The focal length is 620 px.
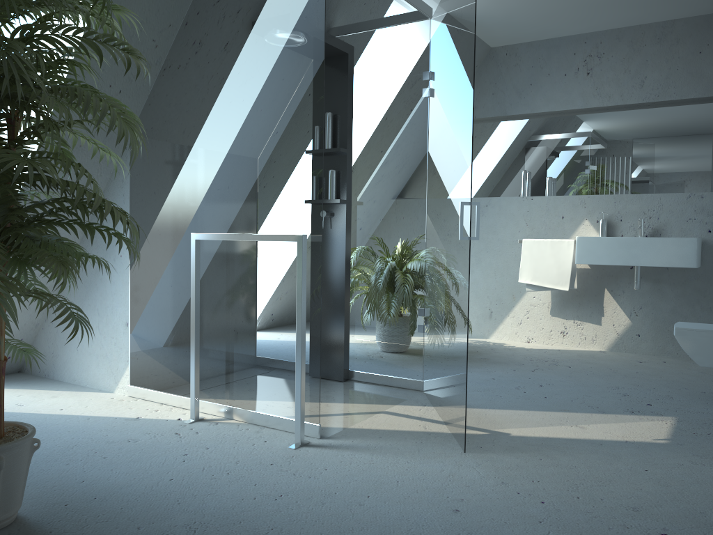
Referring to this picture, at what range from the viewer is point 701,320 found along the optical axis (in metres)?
4.51

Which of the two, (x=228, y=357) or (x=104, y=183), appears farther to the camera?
(x=104, y=183)

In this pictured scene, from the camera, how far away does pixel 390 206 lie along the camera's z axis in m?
3.54

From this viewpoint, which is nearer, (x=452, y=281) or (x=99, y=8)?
(x=99, y=8)

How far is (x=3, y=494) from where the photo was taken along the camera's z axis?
5.72 feet

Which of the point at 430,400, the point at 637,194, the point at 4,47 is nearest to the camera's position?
the point at 4,47

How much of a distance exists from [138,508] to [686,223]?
4.20 meters

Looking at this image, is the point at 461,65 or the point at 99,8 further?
the point at 461,65

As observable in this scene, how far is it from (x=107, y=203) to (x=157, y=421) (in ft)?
4.89

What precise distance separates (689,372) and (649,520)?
2.57m

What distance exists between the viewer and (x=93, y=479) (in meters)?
2.14

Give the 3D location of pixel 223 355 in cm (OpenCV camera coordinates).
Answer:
(-62, 41, 289)

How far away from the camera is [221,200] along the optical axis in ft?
9.40

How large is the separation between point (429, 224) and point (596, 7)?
2.29m

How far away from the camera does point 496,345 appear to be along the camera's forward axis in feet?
16.6

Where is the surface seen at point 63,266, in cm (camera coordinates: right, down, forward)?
(-75, 0, 158)

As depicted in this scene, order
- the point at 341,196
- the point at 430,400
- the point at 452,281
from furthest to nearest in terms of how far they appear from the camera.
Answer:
the point at 341,196 > the point at 430,400 > the point at 452,281

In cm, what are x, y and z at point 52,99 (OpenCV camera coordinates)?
(-76, -42, 155)

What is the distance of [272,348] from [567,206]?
318 centimetres

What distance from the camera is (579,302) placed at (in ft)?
16.3

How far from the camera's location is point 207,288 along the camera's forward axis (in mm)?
2931

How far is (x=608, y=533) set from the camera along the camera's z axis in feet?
5.92

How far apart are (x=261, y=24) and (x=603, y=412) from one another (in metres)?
2.47
